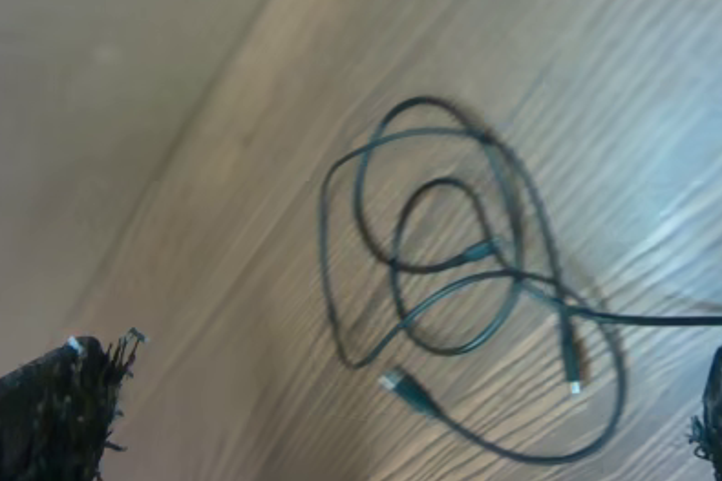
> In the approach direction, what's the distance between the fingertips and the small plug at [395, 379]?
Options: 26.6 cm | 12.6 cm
26.6 cm
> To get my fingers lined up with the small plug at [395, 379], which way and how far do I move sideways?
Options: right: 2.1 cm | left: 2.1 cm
left: 2.1 cm
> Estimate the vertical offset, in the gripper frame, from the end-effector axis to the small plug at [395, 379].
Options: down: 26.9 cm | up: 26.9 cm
down: 26.9 cm
